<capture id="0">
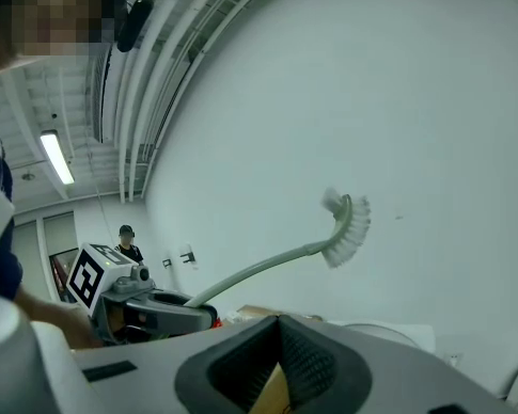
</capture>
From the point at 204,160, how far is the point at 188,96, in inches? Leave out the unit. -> 29
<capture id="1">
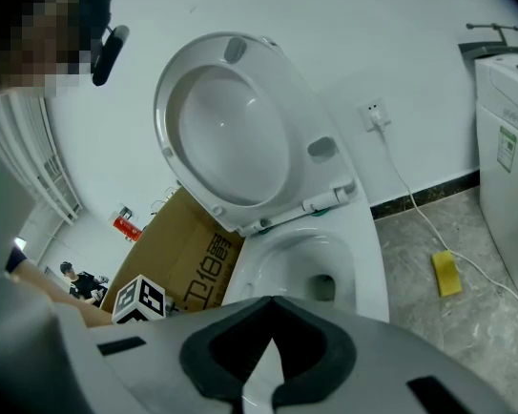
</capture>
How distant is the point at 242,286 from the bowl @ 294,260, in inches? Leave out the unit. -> 6
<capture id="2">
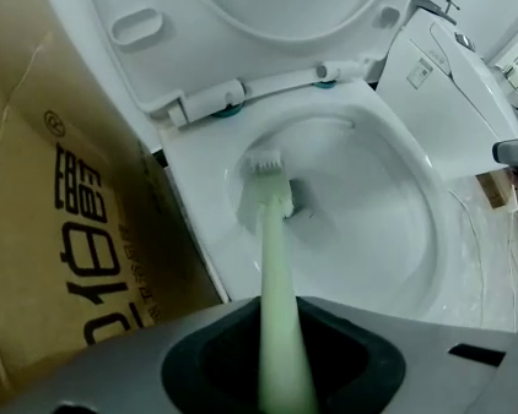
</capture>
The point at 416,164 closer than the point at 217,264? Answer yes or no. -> no
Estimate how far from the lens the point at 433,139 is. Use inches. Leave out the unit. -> 20
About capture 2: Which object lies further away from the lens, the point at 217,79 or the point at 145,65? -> point at 217,79
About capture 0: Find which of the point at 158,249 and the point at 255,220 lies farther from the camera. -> point at 158,249
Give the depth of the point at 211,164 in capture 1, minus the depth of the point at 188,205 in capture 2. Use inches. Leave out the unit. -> 5
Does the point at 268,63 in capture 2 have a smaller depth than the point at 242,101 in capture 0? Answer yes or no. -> yes
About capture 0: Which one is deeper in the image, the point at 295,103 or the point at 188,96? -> point at 188,96
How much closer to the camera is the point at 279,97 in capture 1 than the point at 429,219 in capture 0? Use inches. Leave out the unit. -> 5
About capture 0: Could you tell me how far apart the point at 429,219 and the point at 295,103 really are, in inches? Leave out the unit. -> 25
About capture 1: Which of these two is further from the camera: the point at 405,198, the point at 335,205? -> point at 405,198
